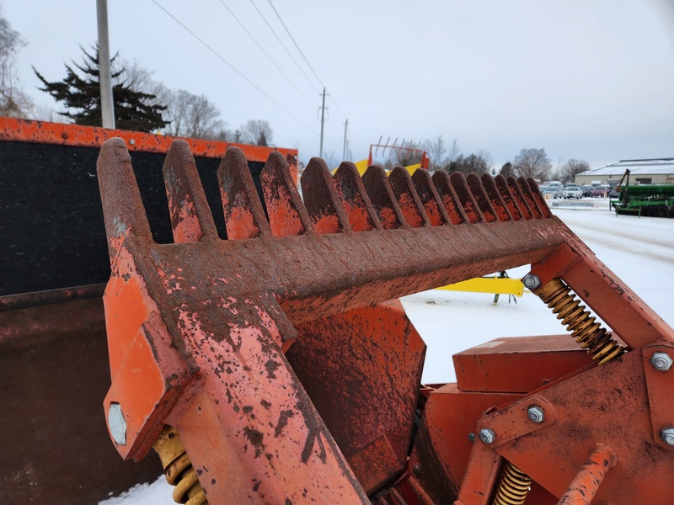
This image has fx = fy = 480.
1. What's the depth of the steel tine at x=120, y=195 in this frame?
67.4 cm.
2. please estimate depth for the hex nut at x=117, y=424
62.2 cm.
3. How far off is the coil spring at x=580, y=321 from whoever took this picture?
119.7 cm.
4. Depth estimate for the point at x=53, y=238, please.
142.3 cm.
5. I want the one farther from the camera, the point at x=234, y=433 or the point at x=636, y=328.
The point at x=636, y=328.
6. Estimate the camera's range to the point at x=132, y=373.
59.4 cm.
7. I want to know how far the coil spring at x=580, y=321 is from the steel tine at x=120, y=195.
107.3 cm.
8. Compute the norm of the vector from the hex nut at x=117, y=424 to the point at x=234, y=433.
17.2 cm.
